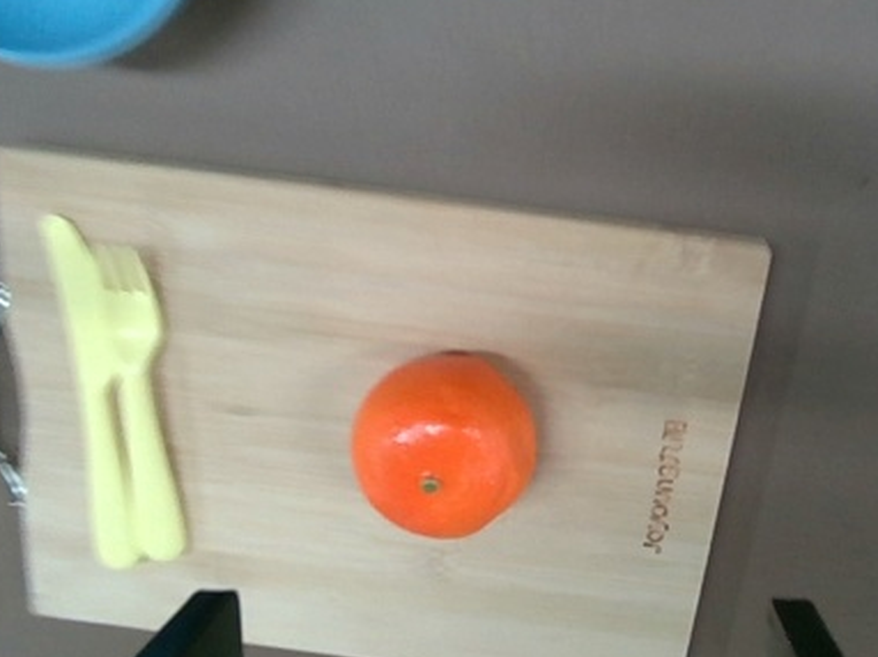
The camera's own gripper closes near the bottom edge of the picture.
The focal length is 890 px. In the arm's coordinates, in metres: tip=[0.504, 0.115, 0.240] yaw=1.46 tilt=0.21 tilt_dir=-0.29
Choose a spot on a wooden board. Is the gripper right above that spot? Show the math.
Wooden board: pixel (302, 288)
Going straight down, the gripper lands at: (556, 301)
Gap right in the picture ≈ -0.109 m
Gap up in the picture ≈ 0.007 m
Picture right, in the arm's axes = (cos(yaw), sin(yaw)) = (cos(1.46), sin(1.46)) = (0.111, 0.994)
Picture up, in the arm's axes = (-sin(yaw), cos(yaw)) = (-0.994, 0.111)
Move = gap right × picture right + gap up × picture up = -0.109 × (0.111, 0.994) + 0.007 × (-0.994, 0.111) = (-0.019, -0.108) m
Goal = tip + move = (0.504, 0.115) + (-0.019, -0.108) = (0.485, 0.007) m
Length of the move = √((-0.019)² + (-0.108)²) = 0.110 m
Lined up (within 0.02 m)? 0.110 ≥ 0.02, so no
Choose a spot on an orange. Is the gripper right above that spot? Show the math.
Orange: pixel (444, 439)
Going straight down, the gripper lands at: (556, 301)
Gap right in the picture ≈ -0.042 m
Gap up in the picture ≈ -0.041 m
Picture right, in the arm's axes = (cos(yaw), sin(yaw)) = (cos(1.46), sin(1.46)) = (0.111, 0.994)
Picture up, in the arm's axes = (-sin(yaw), cos(yaw)) = (-0.994, 0.111)
Move = gap right × picture right + gap up × picture up = -0.042 × (0.111, 0.994) + (-0.041) × (-0.994, 0.111) = (0.036, -0.046) m
Goal = tip + move = (0.504, 0.115) + (0.036, -0.046) = (0.540, 0.069) m
Length of the move = √(0.036² + (-0.046)²) = 0.058 m
Lined up (within 0.02 m)? 0.058 ≥ 0.02, so no
